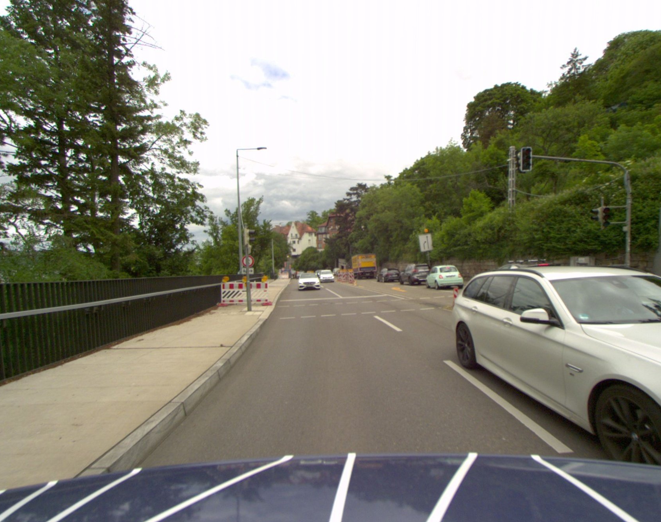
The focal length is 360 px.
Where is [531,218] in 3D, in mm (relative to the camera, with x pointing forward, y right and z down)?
(20543, 11961, -2516)

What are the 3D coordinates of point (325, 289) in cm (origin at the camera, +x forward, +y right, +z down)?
(3020, -31, 241)

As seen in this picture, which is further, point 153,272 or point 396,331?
point 153,272

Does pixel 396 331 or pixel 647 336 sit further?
pixel 396 331

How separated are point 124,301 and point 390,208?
147ft

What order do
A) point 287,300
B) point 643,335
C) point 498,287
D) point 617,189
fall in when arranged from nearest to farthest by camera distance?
point 643,335 → point 498,287 → point 617,189 → point 287,300

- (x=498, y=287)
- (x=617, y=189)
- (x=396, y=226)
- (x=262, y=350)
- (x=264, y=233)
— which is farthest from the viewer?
(x=396, y=226)

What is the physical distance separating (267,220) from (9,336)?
107 ft

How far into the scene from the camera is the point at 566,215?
17.4 metres

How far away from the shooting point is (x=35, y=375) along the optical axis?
5526mm

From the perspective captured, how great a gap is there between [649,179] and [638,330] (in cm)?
1659

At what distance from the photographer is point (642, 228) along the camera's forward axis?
14.3 m

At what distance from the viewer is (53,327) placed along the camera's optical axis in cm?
597

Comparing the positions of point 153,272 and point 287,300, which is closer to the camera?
point 153,272

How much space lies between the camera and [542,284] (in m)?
4.58

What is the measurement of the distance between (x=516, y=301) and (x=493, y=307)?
1.28 metres

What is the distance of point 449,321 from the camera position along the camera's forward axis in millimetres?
5762

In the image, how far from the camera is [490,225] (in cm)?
2390

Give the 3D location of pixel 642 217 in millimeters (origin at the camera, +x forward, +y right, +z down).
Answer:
(14333, 13166, -1847)

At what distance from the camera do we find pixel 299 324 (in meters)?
11.4

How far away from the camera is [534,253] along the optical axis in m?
19.2

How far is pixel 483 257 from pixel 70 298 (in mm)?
23643

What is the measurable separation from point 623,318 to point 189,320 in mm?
11771
